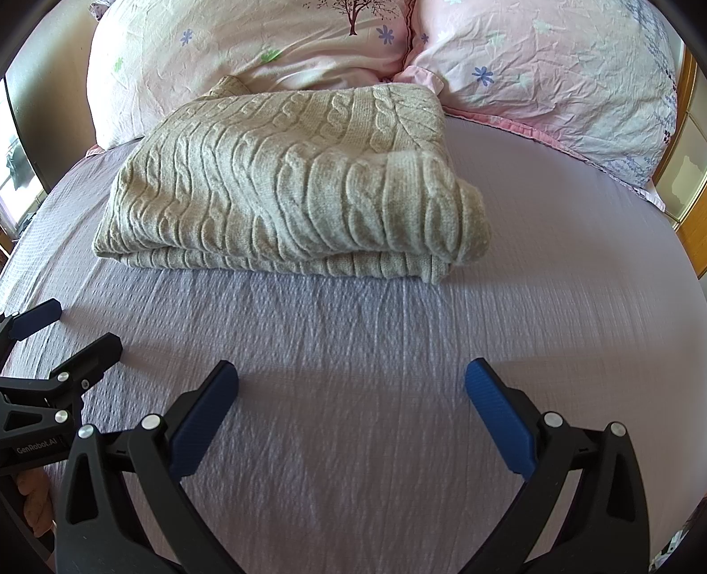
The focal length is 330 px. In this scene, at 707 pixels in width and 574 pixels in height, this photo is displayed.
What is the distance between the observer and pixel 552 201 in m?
0.221

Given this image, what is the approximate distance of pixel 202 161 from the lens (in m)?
0.122

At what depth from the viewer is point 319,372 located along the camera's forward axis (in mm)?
129

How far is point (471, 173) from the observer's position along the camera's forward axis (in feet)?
0.756

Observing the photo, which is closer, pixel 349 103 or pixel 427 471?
pixel 427 471

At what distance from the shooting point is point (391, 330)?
0.141 metres

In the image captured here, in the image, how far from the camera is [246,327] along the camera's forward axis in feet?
0.463

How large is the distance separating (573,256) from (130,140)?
1.977ft

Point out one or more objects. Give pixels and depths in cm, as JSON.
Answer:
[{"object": "bed sheet", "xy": [555, 309], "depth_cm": 14.9}]

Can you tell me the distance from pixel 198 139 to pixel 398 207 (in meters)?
0.112

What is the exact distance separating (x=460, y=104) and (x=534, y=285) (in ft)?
0.922

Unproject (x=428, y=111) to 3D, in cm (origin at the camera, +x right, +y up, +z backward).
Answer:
(4.1, 9.7, -13.3)

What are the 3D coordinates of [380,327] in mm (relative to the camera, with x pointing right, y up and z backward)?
(13, -20, -141)

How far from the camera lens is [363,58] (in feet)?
0.869

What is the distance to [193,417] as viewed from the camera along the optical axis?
0.065m

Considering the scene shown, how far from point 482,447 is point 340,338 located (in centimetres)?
8.7

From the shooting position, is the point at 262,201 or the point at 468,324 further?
the point at 468,324
